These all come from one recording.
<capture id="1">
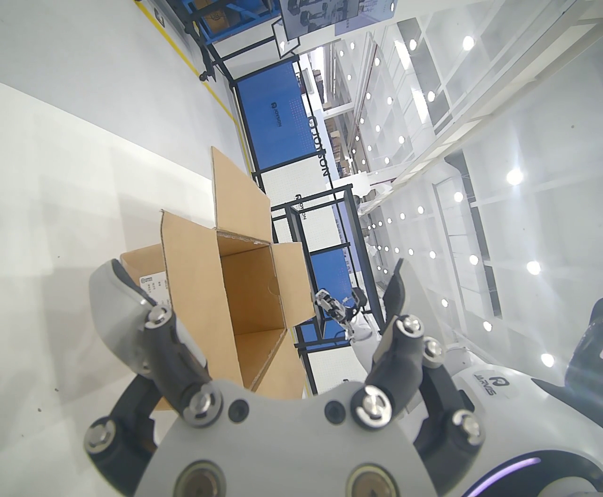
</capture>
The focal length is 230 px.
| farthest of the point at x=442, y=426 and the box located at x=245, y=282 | The box located at x=245, y=282 |
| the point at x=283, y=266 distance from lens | 603mm |
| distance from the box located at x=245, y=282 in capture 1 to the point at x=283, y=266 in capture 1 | 107mm |
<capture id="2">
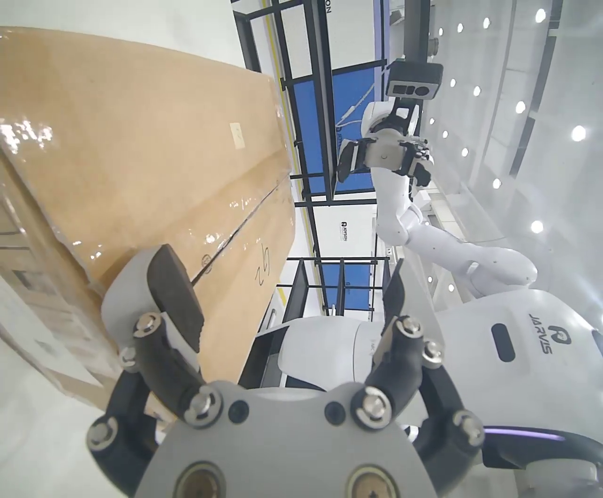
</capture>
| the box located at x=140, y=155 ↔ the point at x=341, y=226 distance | 3626mm |
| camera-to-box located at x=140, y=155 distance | 103mm |
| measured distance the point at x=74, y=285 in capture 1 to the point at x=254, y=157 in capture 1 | 3434mm |
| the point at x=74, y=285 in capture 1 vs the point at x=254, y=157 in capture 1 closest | The point at x=74, y=285 in capture 1 |
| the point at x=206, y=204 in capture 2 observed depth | 152mm |
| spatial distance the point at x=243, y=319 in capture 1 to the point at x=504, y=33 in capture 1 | 4834mm |
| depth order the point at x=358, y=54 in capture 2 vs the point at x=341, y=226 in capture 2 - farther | The point at x=341, y=226 in capture 2 |
